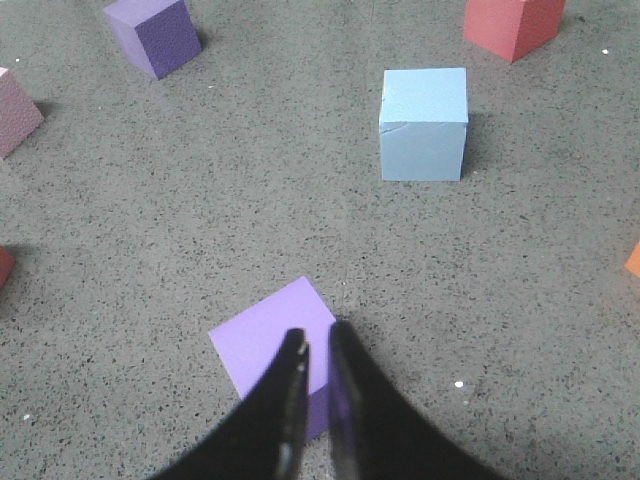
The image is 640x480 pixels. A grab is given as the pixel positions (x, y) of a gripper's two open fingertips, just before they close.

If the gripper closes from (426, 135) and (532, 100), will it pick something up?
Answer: No

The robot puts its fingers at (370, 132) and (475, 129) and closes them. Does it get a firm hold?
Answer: Yes

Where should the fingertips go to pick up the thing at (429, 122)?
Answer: [[369, 127], [477, 126]]

